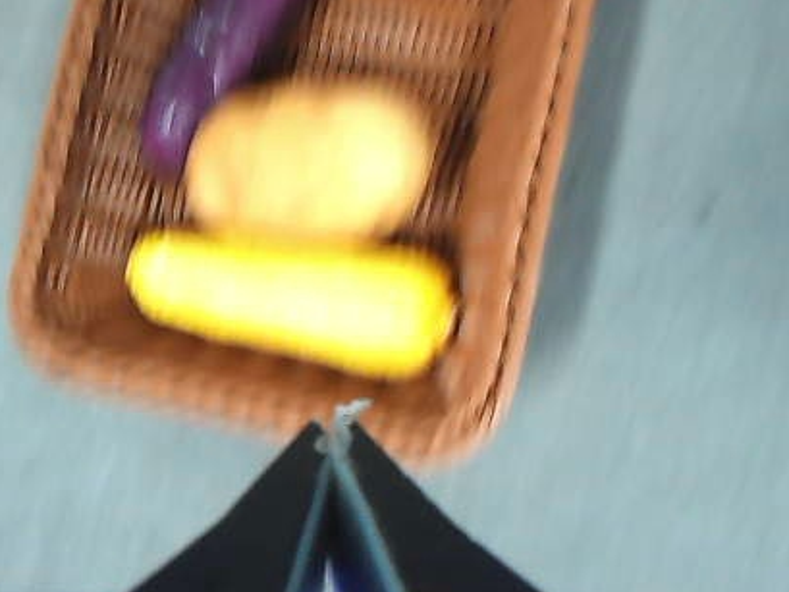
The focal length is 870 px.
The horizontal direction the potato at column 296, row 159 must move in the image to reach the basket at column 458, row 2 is right.
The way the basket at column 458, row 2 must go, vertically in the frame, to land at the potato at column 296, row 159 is down.
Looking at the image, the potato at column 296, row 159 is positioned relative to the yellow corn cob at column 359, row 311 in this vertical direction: up.
